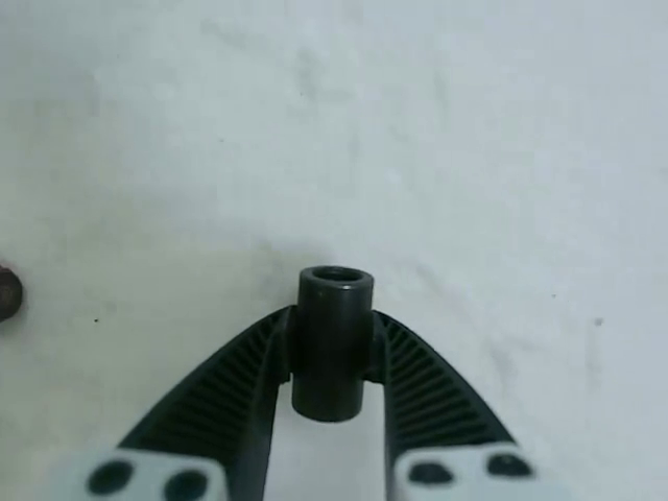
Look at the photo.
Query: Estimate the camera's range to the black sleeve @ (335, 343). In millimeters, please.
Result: I'd estimate 118 mm.
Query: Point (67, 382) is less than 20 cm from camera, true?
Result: Yes.
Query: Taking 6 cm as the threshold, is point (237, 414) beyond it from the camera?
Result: Yes.
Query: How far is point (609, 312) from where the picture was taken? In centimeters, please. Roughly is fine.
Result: It's 14 cm away.
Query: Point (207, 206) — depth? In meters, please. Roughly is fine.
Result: Point (207, 206) sits about 0.14 m away.
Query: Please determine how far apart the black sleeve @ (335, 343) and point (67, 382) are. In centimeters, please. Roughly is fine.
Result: I get 9 cm.
